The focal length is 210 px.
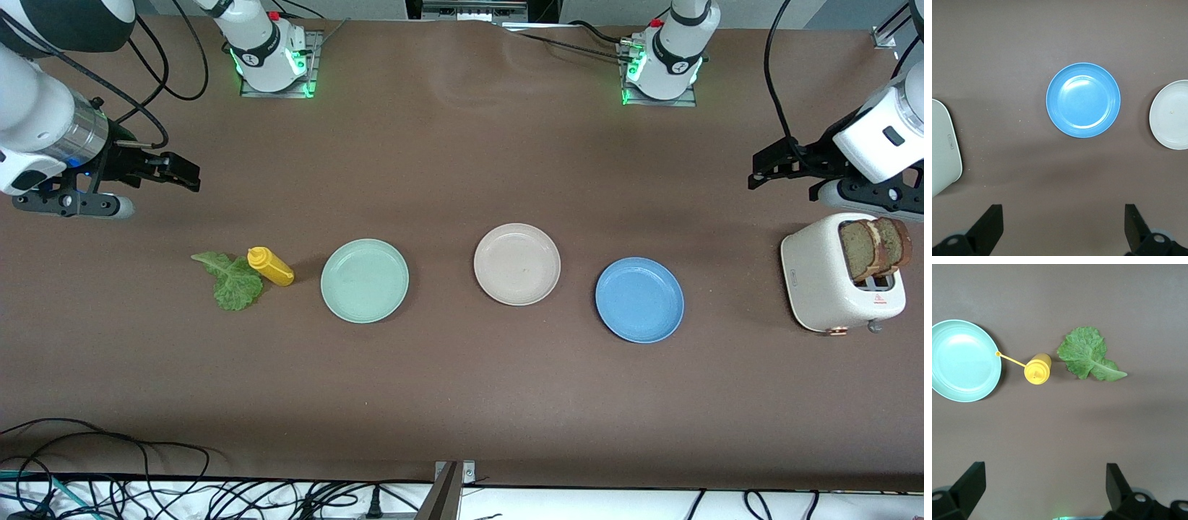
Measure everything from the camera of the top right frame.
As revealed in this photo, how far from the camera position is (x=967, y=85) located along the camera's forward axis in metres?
0.561

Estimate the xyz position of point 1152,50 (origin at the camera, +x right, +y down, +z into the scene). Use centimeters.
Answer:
(25.5, -21.2, 54.8)

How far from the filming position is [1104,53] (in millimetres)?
549

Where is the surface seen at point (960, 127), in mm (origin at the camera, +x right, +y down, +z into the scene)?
(-265, -2, 577)

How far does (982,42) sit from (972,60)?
0.051 m

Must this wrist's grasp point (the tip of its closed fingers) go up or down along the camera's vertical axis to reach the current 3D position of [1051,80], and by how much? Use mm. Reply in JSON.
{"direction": "up", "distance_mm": 184}

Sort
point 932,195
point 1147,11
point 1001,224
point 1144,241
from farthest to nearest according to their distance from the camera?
point 1147,11 → point 932,195 → point 1001,224 → point 1144,241

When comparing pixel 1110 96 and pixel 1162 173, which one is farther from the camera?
pixel 1162 173

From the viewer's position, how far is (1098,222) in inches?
24.51

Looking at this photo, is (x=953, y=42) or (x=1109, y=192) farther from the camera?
(x=1109, y=192)

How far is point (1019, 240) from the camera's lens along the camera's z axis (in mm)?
630

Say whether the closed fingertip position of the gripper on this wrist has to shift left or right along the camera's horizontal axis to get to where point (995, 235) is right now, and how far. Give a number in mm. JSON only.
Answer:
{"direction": "left", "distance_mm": 47}

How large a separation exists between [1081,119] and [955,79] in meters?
0.346

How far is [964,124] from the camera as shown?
576 mm

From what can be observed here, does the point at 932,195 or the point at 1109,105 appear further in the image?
the point at 1109,105

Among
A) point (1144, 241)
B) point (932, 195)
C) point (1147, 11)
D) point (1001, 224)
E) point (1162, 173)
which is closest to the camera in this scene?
point (1144, 241)

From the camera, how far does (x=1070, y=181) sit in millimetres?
602

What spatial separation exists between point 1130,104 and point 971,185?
0.505 metres

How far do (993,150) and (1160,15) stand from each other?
1.916 feet

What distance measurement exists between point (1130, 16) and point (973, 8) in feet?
1.311

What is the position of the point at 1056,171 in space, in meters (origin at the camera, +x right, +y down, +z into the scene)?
(-0.010, 0.125, 0.598)

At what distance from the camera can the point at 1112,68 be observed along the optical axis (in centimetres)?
55.5

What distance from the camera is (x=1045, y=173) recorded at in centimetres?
59.8

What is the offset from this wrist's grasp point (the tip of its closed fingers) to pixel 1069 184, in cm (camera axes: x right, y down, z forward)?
(2.4, 10.1, 44.0)

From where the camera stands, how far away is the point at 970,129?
57.9 cm

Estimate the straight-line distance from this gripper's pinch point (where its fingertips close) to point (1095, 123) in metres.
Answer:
0.423

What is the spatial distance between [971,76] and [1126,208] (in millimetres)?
532
